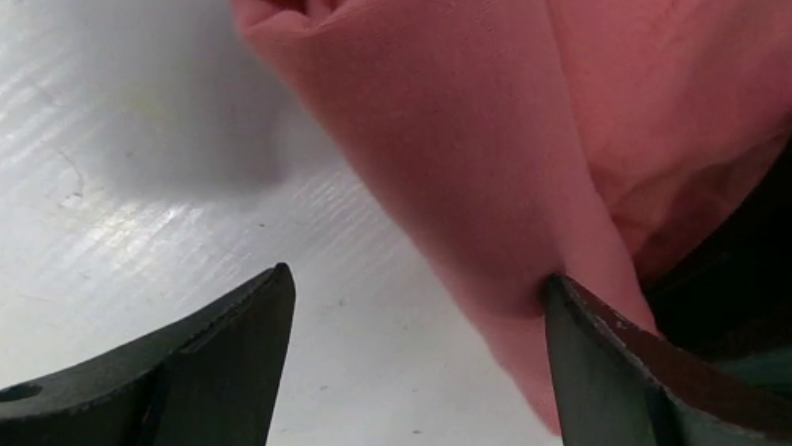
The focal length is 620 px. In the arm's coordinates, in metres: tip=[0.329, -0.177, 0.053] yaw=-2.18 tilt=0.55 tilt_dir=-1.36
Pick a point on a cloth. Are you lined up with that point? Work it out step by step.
Cloth: pixel (573, 138)
Where the gripper would land: (366, 207)
Gap right in the picture: about 0.044 m
Gap up in the picture: about 0.030 m
Picture right, in the arm's axes = (cos(yaw), sin(yaw)) = (cos(-2.18), sin(-2.18)) = (-0.572, -0.820)
Picture up, in the arm's axes = (-sin(yaw), cos(yaw)) = (0.820, -0.572)
Move = gap right * picture right + gap up * picture up = 0.044 * (-0.572, -0.820) + 0.030 * (0.820, -0.572) = (-0.001, -0.053) m
Goal = tip + move = (0.329, -0.177) + (-0.001, -0.053) = (0.328, -0.230) m
Distance to move = sqrt((-0.001)^2 + (-0.053)^2) = 0.053 m
Lined up (within 0.02 m)? 0.053 >= 0.02, so no
